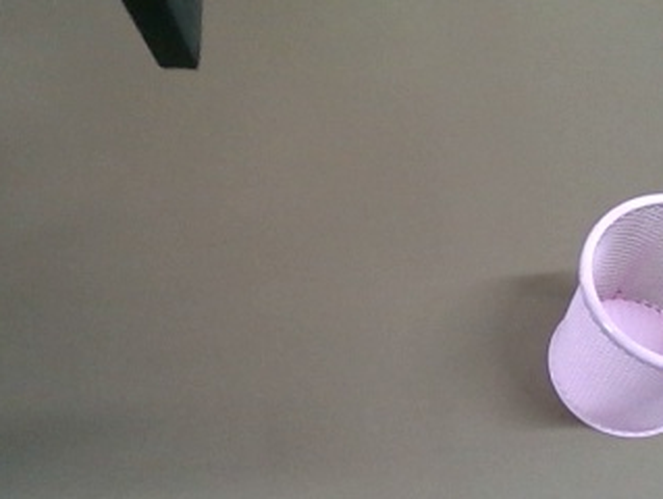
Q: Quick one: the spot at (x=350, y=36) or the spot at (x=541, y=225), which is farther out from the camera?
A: spot at (x=350, y=36)
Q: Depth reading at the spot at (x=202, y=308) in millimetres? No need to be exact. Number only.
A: 460
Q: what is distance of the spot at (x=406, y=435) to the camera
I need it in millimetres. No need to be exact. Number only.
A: 413
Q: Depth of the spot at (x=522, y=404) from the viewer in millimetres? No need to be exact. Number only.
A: 418
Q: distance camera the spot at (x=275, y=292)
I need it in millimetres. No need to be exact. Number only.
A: 462
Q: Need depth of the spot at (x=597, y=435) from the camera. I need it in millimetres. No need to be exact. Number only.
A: 406
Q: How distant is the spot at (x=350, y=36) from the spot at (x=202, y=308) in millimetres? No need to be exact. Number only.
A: 222
